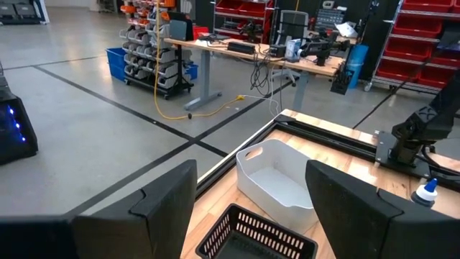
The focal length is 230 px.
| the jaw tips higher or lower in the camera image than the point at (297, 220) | higher |
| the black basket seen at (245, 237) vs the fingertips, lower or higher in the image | lower |
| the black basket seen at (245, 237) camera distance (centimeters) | 41.3 |
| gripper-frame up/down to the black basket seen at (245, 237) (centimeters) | down by 26.2 |
